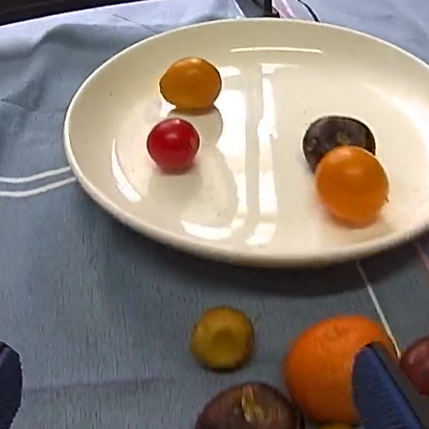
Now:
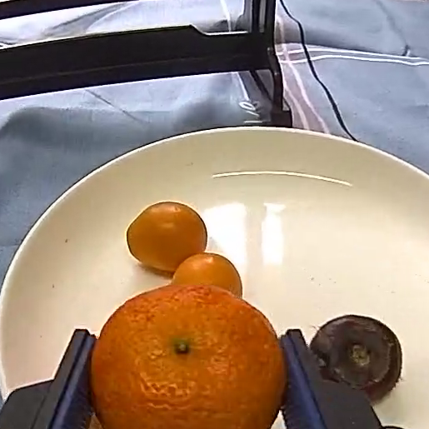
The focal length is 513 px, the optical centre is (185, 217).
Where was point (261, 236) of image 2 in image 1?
[262, 88]
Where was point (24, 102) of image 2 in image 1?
[58, 19]
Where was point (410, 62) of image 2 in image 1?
out of view
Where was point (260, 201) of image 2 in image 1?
[259, 66]
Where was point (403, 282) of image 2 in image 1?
[376, 115]
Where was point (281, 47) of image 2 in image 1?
out of view
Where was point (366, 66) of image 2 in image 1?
out of view
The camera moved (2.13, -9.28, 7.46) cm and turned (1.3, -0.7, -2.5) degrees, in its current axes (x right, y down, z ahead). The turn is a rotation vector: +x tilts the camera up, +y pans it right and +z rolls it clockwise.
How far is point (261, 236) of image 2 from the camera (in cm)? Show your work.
Match in image 1: (262, 88)
Lens distortion: too large to triangulate
Depth ≈ 29.1 cm
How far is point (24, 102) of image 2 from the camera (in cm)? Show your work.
Match in image 1: (58, 19)
Lens distortion: too large to triangulate
Depth ≈ 40.9 cm
